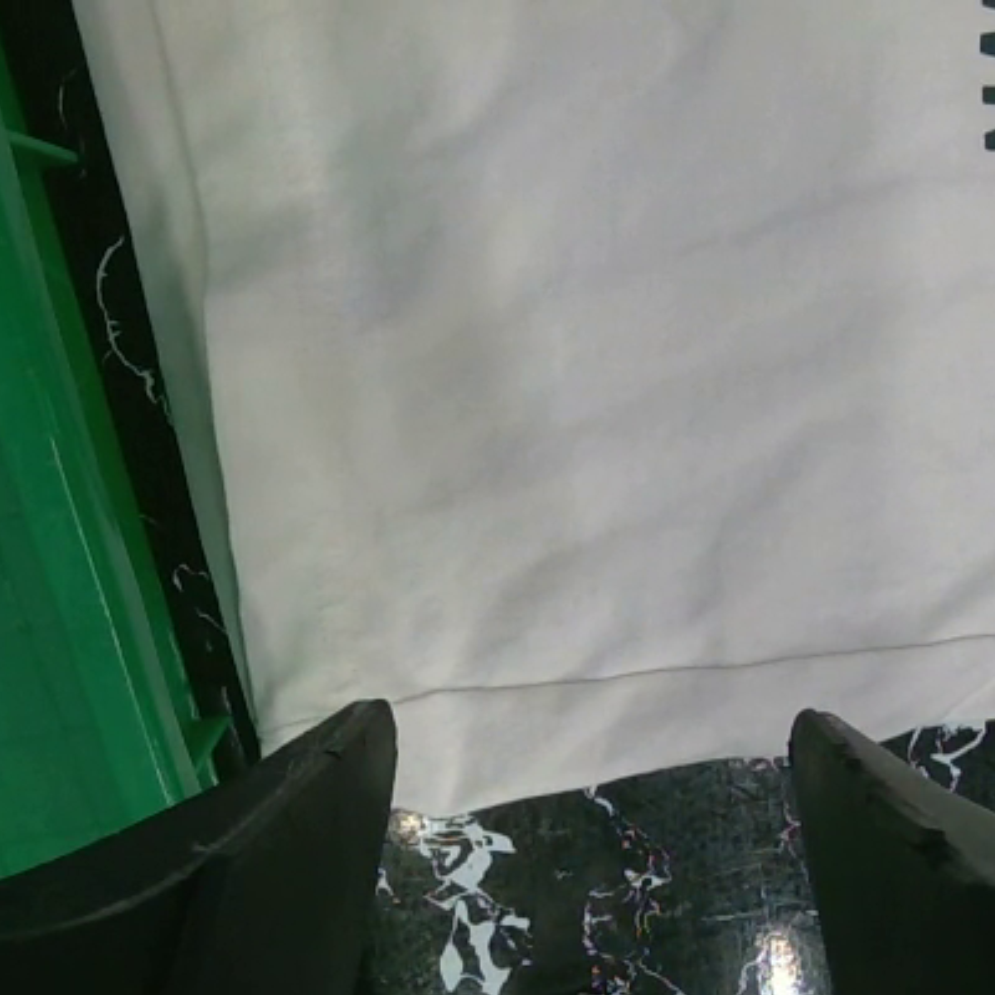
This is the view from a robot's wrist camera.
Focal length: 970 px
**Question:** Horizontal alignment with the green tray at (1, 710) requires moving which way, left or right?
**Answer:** The side of the gripper that the green tray at (1, 710) is on is the left.

